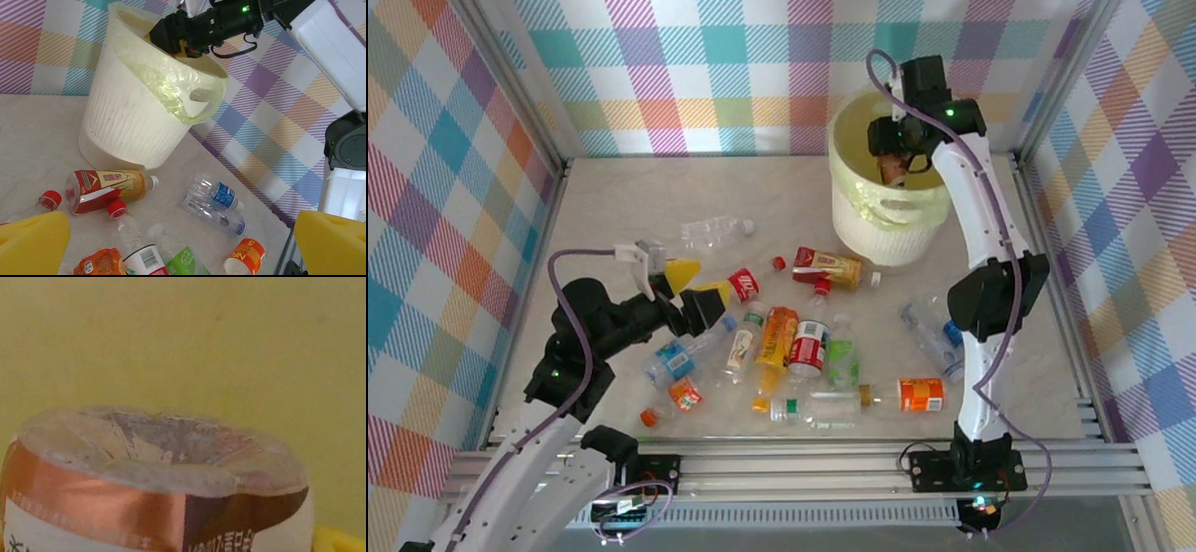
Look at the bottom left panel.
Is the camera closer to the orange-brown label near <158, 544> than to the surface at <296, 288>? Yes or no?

Yes.

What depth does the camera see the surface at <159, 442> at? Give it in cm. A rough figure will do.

Roughly 9 cm.

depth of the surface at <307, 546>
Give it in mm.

I'd estimate 80 mm.

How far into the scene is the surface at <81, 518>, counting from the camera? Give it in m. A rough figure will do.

The camera is 0.06 m from the surface at <81, 518>.

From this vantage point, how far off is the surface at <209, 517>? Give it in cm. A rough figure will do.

Somewhere near 6 cm.

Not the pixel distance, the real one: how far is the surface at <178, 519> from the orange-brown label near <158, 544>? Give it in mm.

Around 4 mm.

